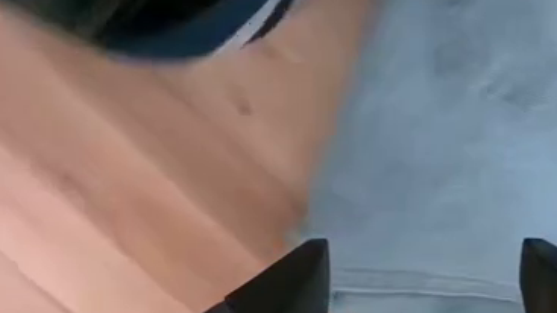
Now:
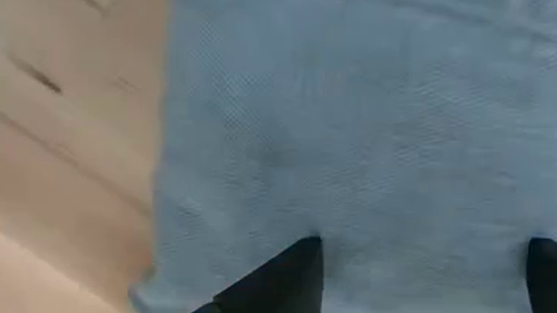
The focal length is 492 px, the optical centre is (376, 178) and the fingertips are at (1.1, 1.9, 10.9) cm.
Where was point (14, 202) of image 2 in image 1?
[199, 176]
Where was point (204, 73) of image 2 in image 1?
[366, 120]
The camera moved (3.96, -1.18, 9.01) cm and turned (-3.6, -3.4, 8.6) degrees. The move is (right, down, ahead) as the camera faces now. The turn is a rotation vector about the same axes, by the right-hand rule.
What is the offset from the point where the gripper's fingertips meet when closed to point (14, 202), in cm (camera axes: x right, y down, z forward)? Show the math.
Same point in image 1: (199, 176)
Lens distortion: small
Corrected for the turn = (199, 176) rotated by (3.6, 3.4, -8.6) degrees = (230, 169)
Shift in x = 230 - 14 = 216 px
Pixels from centre = 230 - 376 = -146 px
Depth = (focal length × move right - pixels from centre × move ahead) / shift = (492 × 3.96 - (-146) × 9.01) / 216 = (1948.32 - (-1315.46)) / 216 = 3263.78 / 216 = 15.1 cm
Right of the camera ≈ -11.3 cm
Down from the camera ≈ 0.8 cm
From the fingertips = (right, down, depth) - fingertips = (-11.3, 0.8, 15.1) - (1.1, 1.9, 10.9) = (-12.4, -1.1, 4.2) cm
Between the fingers? no
